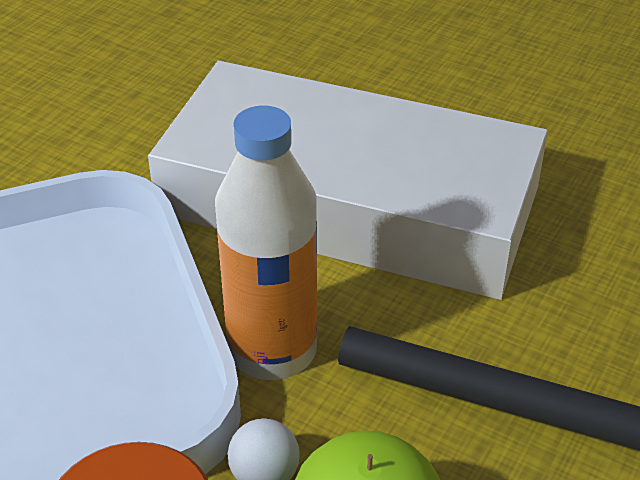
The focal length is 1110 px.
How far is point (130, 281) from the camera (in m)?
0.735
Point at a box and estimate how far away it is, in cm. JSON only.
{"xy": [370, 174], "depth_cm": 73.4}
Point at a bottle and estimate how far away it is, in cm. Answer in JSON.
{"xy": [268, 249], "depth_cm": 60.1}
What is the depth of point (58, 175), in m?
0.818
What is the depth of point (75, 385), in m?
0.671
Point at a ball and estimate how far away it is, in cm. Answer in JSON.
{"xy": [263, 451], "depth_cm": 59.5}
